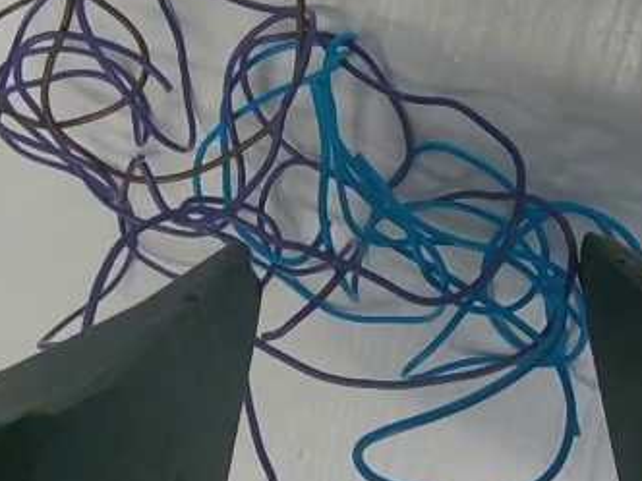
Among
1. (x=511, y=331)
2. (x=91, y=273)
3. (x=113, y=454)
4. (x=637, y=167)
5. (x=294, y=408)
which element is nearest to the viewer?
(x=113, y=454)

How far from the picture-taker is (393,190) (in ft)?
0.62

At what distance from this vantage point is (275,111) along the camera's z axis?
0.20 metres

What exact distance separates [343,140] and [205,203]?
0.05 metres

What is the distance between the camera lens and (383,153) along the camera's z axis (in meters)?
0.19

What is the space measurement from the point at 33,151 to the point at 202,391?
16.6cm

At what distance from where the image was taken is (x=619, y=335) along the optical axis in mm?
119

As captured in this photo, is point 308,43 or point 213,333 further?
point 308,43

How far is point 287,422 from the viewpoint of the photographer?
0.742 ft

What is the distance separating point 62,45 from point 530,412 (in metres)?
0.17

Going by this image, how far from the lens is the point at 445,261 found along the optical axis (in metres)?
0.19

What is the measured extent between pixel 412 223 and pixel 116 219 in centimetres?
10.2

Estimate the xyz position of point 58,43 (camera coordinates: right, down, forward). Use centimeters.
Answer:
(-7.8, -5.9, 23.3)

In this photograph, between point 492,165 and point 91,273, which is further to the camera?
point 91,273

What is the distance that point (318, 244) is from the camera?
0.20 metres

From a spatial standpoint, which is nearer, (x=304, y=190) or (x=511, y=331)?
(x=511, y=331)

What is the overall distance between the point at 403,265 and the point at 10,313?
0.509 ft

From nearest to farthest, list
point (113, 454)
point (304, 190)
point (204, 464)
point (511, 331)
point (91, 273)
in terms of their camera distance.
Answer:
point (113, 454), point (204, 464), point (511, 331), point (304, 190), point (91, 273)

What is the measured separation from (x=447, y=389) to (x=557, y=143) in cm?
7.0

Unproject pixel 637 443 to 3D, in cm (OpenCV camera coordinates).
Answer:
(4.7, 3.0, 11.0)

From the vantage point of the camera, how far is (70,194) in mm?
251

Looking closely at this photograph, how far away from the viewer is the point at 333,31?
0.19m

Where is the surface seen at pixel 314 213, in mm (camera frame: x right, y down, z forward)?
(-1, -7, 203)
